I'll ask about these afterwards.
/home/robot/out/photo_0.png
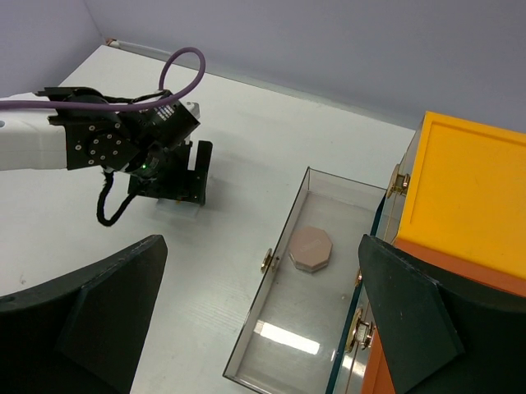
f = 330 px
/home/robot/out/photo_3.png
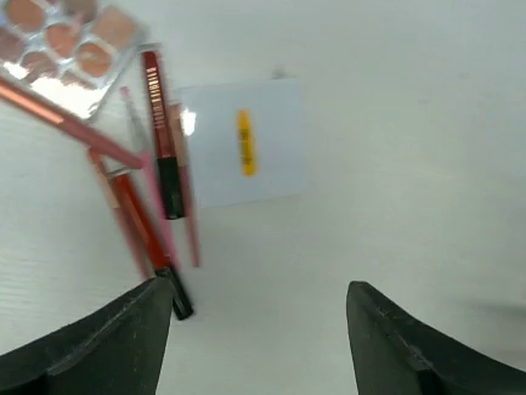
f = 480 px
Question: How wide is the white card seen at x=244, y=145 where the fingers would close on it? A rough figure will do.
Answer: approximately 75 millimeters

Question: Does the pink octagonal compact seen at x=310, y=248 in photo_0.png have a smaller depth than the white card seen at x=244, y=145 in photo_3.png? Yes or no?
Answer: no

